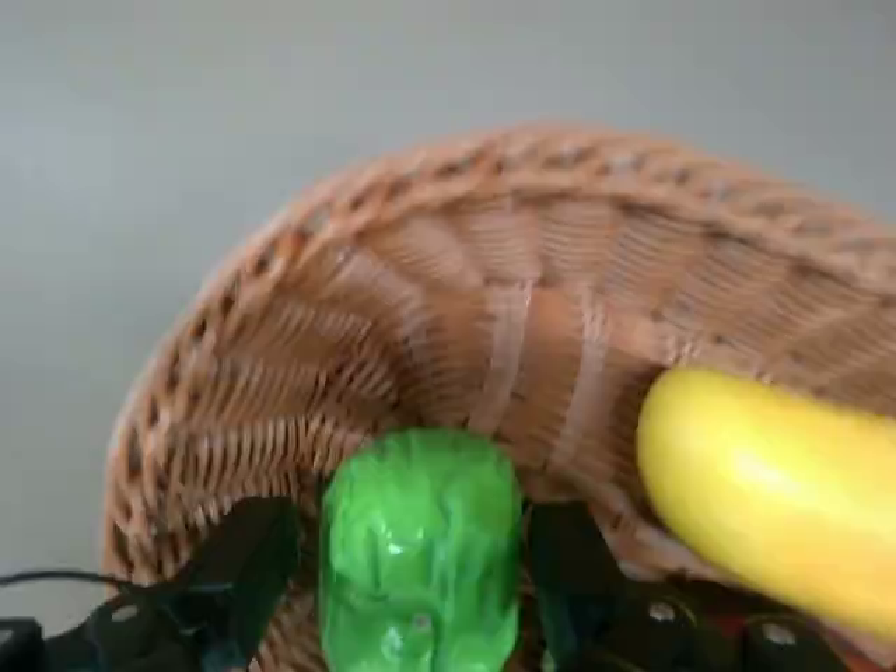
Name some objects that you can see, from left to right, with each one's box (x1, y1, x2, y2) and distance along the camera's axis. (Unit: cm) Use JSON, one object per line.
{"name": "brown wicker basket", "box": [104, 127, 896, 582], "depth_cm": 19.7}
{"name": "yellow vegetable", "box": [637, 370, 896, 638], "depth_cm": 14.8}

